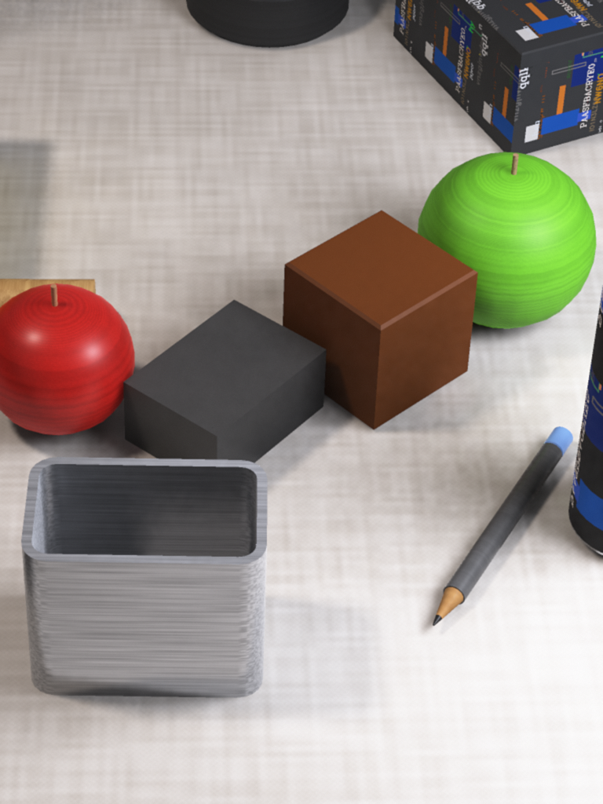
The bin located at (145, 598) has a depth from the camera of 33 inches.
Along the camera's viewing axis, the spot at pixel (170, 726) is 34 inches out.
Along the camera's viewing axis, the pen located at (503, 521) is 37 inches out.
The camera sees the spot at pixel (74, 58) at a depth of 47 inches.
